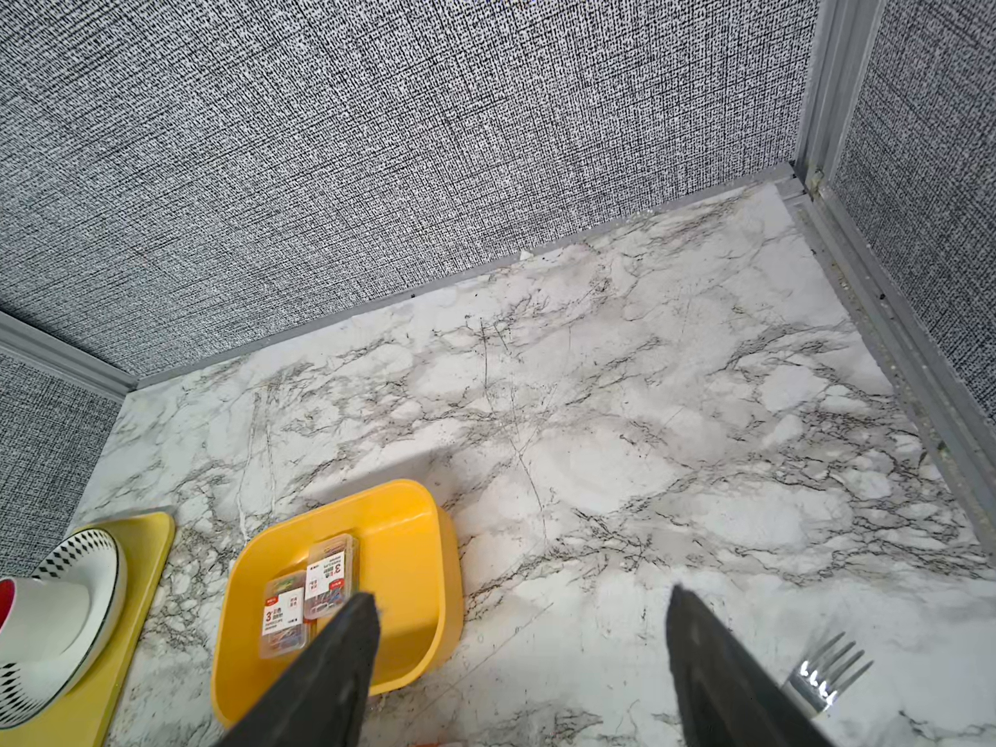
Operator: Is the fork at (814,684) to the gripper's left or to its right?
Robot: right
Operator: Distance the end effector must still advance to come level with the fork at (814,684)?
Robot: 5 in
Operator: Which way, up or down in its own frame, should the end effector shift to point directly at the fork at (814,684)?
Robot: down
